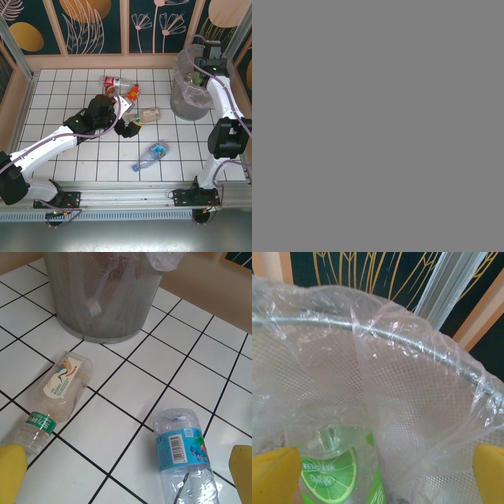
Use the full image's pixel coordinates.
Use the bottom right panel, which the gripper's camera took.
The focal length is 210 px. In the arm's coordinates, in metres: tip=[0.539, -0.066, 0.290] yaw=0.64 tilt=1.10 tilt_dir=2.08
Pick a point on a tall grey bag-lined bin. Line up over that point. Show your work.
Tall grey bag-lined bin: at (425, 345)
Going straight down, the gripper lands at: (360, 486)
Offset right in the image ≈ 0.022 m
Offset up in the image ≈ 0.062 m
Image right, in the arm's axes = (cos(yaw), sin(yaw)) = (cos(0.64), sin(0.64)) = (0.802, 0.597)
Image up, in the arm's axes = (-sin(yaw), cos(yaw)) = (-0.597, 0.802)
Move = offset right · image right + offset up · image up = 0.022 · (0.802, 0.597) + 0.062 · (-0.597, 0.802) = (-0.019, 0.063) m
Target = tip + move = (0.539, -0.066) + (-0.019, 0.063) = (0.520, -0.003) m
Length of the move = √((-0.019)² + 0.063²) = 0.066 m
Lined up already (within 0.02 m)? 0.066 ≥ 0.02, so no
